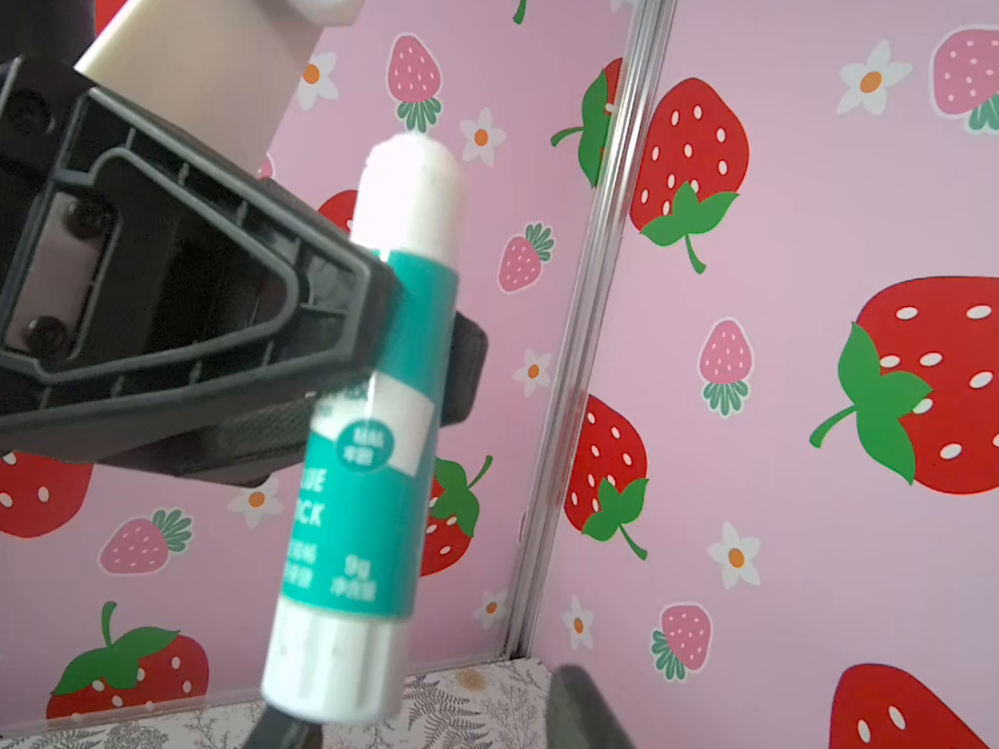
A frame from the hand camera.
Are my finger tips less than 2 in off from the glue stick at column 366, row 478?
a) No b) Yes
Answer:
b)
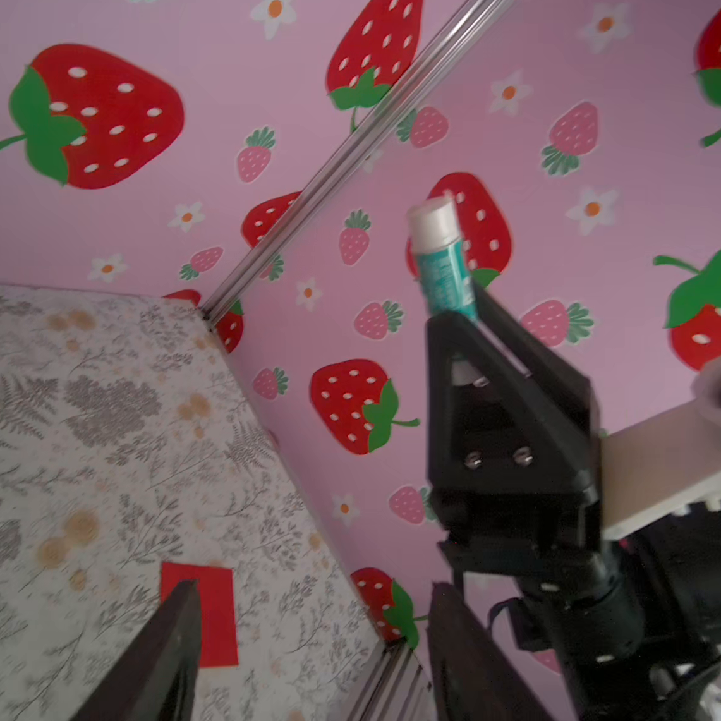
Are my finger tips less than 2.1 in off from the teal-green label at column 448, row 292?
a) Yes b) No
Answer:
b)
